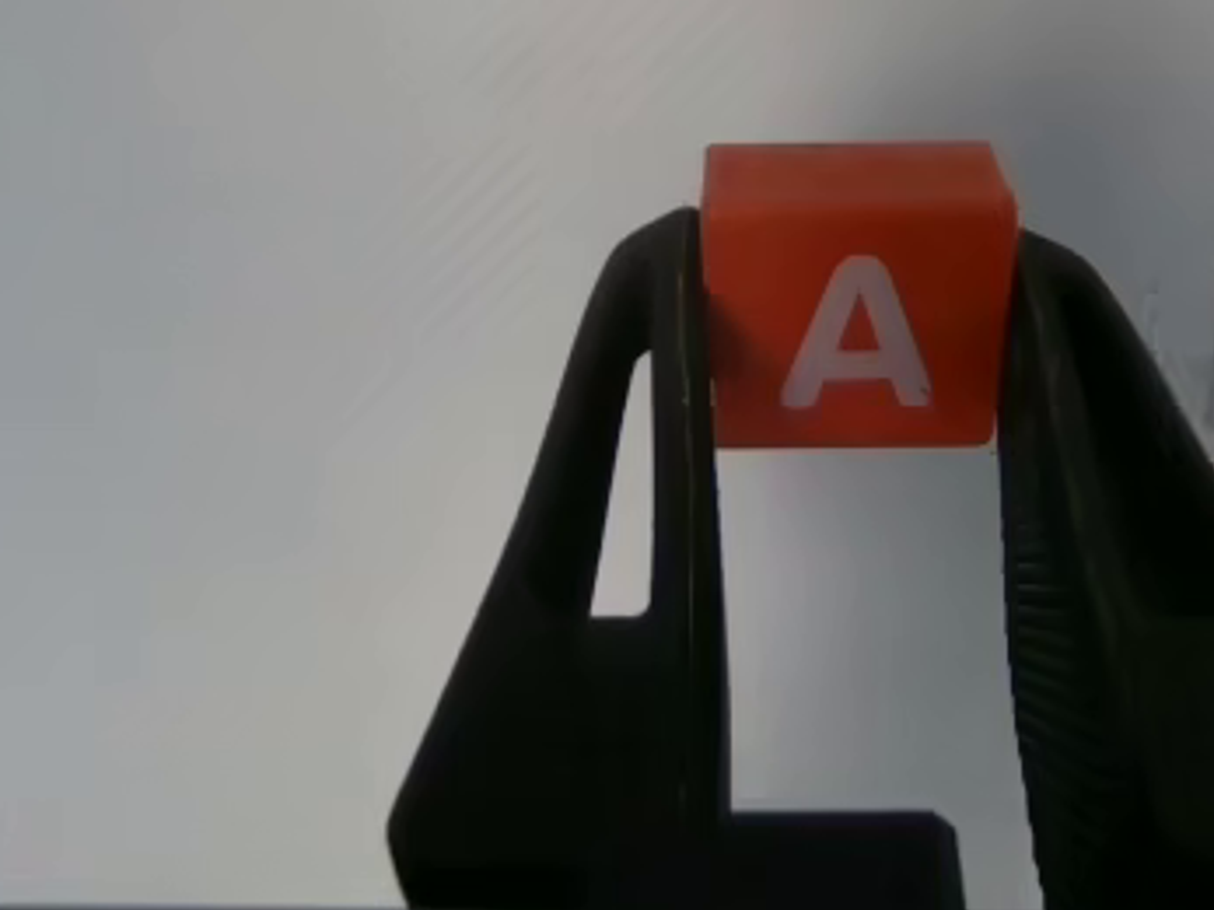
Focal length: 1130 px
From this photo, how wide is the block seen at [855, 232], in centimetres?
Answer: 2.8
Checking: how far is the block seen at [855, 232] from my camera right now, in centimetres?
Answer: 10.4
